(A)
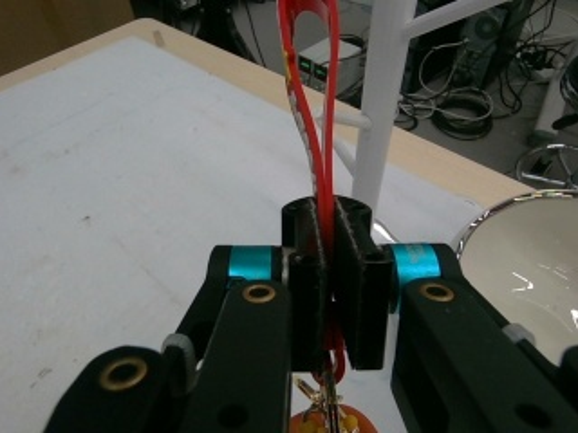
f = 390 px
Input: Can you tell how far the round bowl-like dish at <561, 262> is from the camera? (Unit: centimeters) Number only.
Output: 24.8
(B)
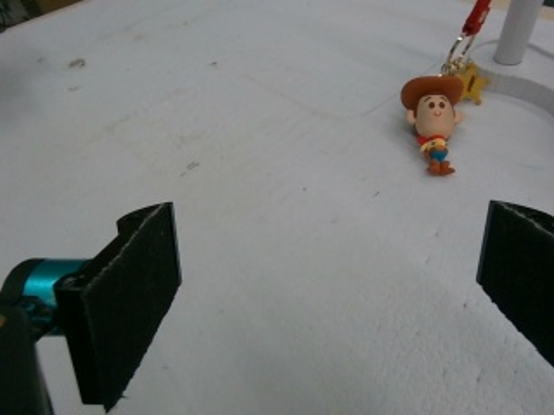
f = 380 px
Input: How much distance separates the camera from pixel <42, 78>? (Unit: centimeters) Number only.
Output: 38.7
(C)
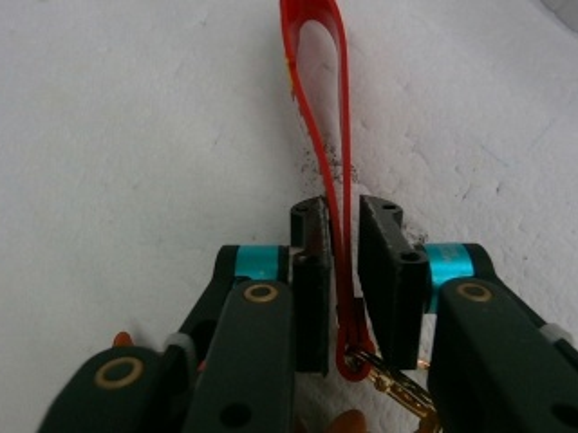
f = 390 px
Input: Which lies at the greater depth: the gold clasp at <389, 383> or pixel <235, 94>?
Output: pixel <235, 94>
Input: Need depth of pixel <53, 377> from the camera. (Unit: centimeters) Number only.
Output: 11.4
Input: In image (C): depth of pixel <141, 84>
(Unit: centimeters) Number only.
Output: 12.7
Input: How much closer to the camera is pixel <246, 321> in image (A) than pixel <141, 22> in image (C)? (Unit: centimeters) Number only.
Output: 6.7
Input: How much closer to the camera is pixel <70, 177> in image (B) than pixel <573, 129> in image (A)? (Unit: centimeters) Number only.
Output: 106.4
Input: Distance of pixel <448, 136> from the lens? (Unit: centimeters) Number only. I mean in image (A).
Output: 141.1
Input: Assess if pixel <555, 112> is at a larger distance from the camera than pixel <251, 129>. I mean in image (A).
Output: Yes
